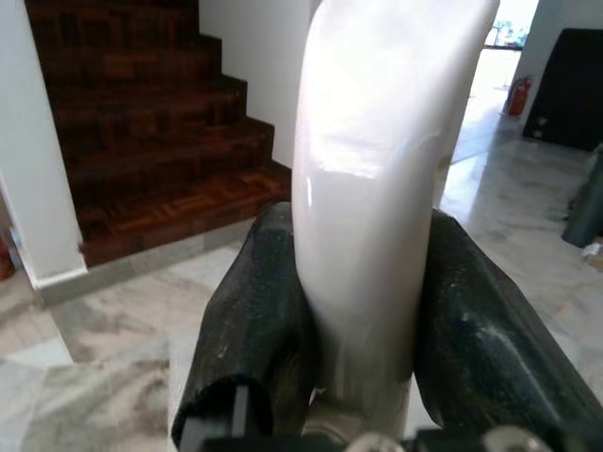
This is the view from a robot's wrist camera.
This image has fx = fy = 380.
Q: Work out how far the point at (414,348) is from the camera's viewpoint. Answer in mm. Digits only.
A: 66
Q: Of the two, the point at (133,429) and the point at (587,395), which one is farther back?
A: point at (133,429)
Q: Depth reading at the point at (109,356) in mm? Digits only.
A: 1043
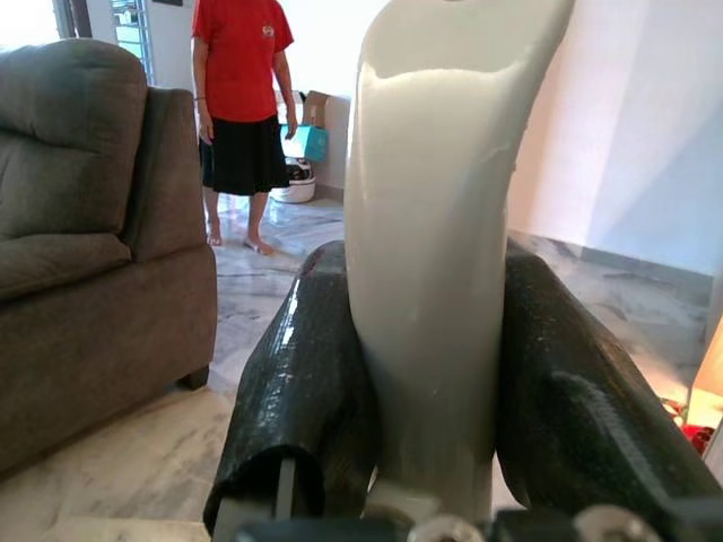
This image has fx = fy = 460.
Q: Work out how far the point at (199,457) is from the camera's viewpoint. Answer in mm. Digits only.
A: 1070
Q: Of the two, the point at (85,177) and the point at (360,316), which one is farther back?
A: point at (85,177)
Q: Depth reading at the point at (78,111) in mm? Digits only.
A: 878
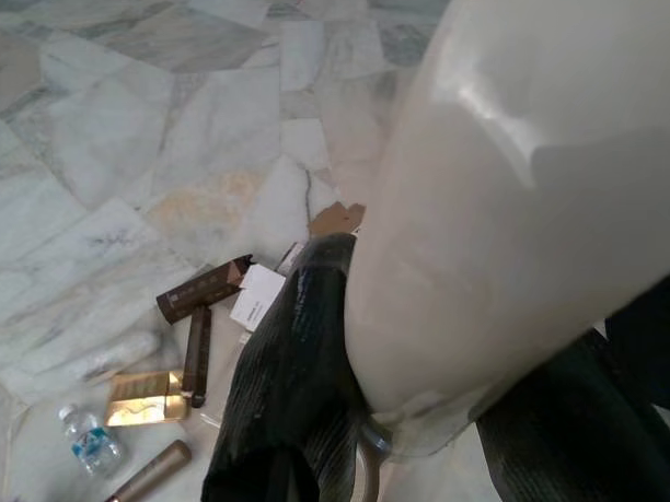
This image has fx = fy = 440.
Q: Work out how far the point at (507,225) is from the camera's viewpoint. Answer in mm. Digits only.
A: 63
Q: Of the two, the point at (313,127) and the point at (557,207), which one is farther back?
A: point at (313,127)
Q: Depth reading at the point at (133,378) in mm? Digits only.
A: 797
